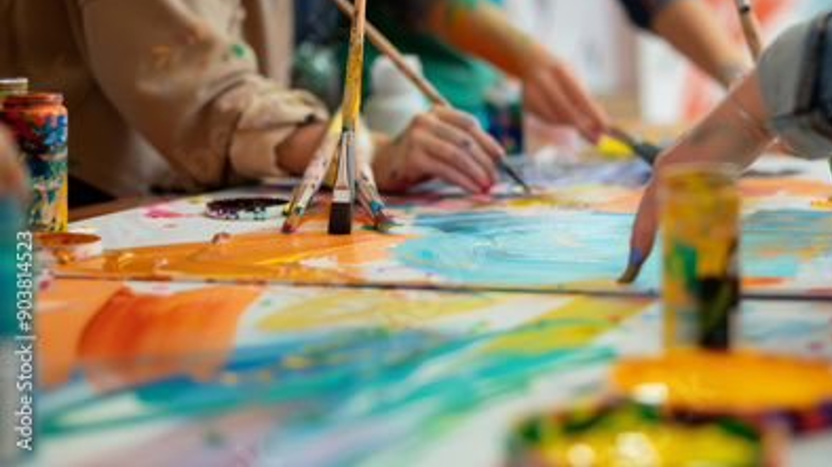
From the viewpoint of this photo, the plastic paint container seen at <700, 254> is eighty-one centimetres away.
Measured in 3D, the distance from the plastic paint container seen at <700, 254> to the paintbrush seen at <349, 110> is forty-three centimetres.
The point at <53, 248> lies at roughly one hundred two centimetres from the camera.
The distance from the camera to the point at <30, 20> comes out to one hundred forty centimetres.
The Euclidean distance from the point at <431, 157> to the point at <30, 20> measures forty centimetres.
